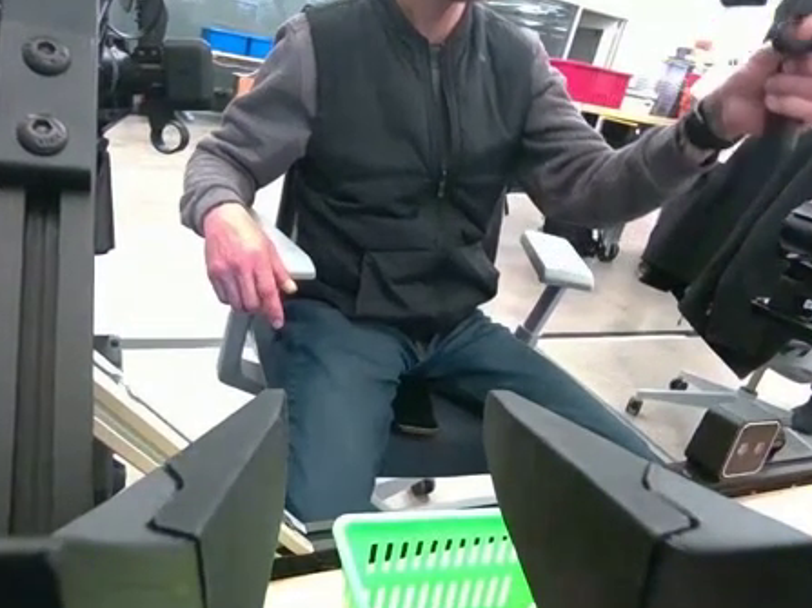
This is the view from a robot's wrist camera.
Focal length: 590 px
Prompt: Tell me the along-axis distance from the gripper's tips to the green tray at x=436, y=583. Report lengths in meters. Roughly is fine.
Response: About 0.13 m.

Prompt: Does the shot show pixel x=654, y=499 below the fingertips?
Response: Yes.

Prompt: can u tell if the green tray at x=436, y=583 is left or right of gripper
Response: The green tray at x=436, y=583? right.

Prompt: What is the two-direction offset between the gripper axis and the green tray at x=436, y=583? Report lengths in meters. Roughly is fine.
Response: Go 0.04 m to the right and 0.17 m down.

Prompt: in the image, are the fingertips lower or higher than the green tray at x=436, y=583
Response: In the image, the fingertips appear higher than the green tray at x=436, y=583.

